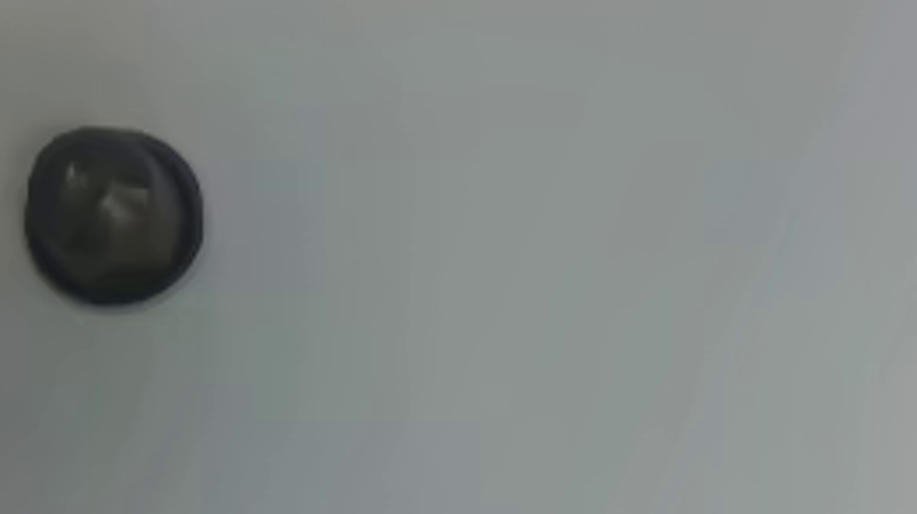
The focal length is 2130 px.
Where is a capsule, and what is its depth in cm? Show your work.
Pixel: (106, 215)
Edges: (112, 127), (112, 305)
Span in the image = 305 − 127 = 178 px
Actual span ≈ 3.5 cm
Depth = focal length × actual span / span in the image = 2130 × 3.5 / 178 = 41.9 cm
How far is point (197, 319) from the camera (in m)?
0.42
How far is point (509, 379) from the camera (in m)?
0.42
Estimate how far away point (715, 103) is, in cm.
43.6
